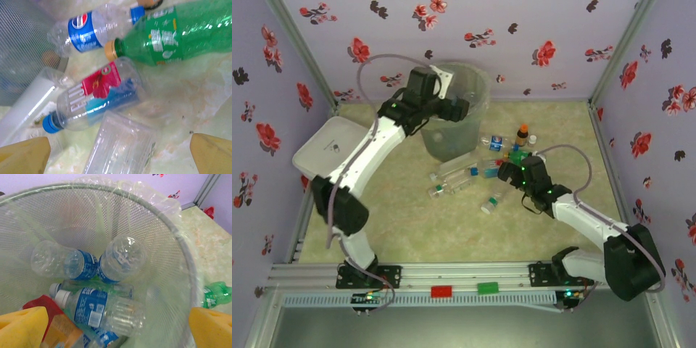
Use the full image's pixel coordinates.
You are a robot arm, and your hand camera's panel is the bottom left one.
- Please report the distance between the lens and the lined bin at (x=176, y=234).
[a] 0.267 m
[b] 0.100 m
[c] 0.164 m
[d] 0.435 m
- [c]
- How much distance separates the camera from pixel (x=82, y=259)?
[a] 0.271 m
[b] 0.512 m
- [a]
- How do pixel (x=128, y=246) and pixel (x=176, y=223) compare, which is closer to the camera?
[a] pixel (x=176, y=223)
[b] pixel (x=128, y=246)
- [a]
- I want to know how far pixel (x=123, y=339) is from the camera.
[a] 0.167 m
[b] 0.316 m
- [b]
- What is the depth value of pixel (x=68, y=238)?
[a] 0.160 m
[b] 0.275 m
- [b]
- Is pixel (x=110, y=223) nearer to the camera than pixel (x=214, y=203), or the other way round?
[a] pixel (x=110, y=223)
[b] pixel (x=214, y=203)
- [a]
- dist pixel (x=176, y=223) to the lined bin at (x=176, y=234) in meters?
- 0.013 m
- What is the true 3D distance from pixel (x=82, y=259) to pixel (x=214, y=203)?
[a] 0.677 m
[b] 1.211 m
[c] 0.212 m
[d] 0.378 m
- [a]
